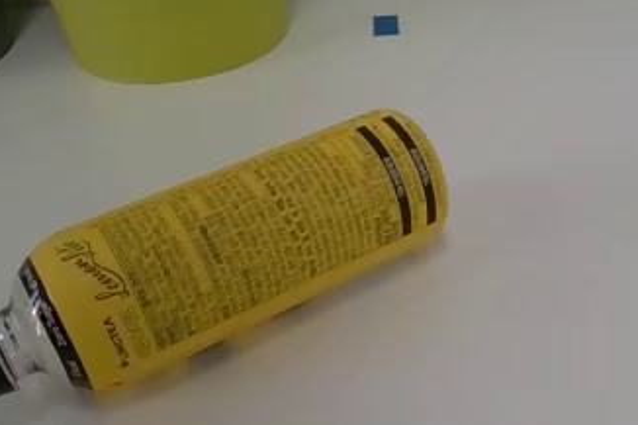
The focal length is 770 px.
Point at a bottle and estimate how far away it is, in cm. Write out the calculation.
Position in the image: (145, 288)
Endpoints: (152, 196), (217, 341)
Span in the image = sqrt((217 - 152)^2 + (341 - 196)^2) = 159 px
Physical span ≈ 6.0 cm
Depth = focal length * physical span / span in the image = 770 * 6.0 / 159 = 29.1 cm
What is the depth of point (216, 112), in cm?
47.7
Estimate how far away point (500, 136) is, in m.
0.440
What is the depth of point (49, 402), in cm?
29.7
